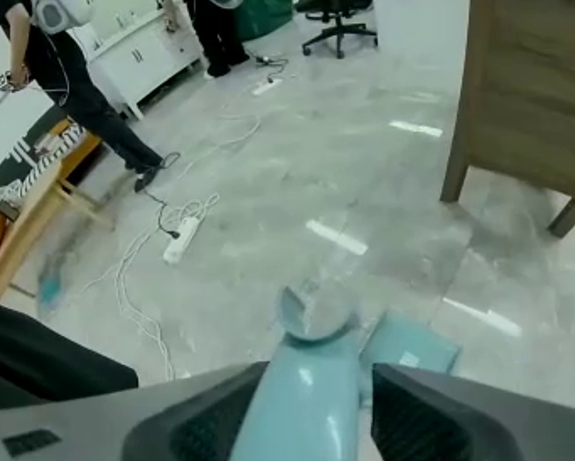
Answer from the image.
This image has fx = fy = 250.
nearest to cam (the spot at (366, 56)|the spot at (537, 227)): spot at (537, 227)
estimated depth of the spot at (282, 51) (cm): 220
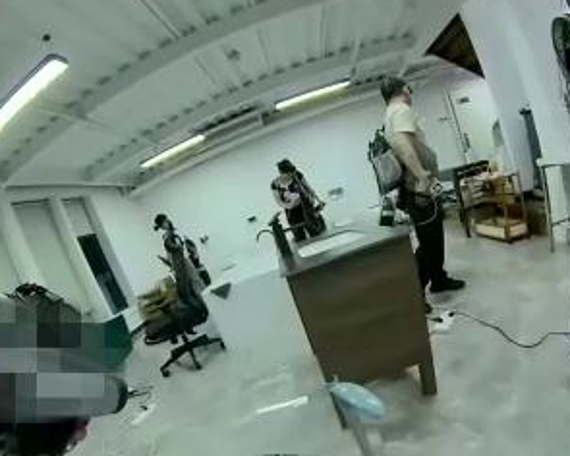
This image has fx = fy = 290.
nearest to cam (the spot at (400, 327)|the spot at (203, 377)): spot at (400, 327)
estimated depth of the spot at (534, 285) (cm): 163
